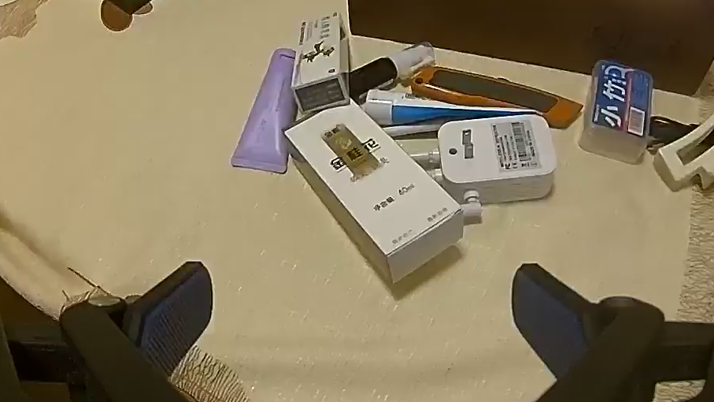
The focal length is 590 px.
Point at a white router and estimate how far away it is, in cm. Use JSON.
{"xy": [498, 157], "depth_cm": 43.1}
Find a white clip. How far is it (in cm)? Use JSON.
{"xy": [699, 145], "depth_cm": 45.5}
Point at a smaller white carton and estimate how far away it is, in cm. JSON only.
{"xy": [320, 66], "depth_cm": 45.7}
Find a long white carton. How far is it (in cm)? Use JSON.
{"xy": [372, 196], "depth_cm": 38.9}
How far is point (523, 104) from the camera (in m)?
0.486
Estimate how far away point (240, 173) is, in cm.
47.1
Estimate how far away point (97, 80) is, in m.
0.540
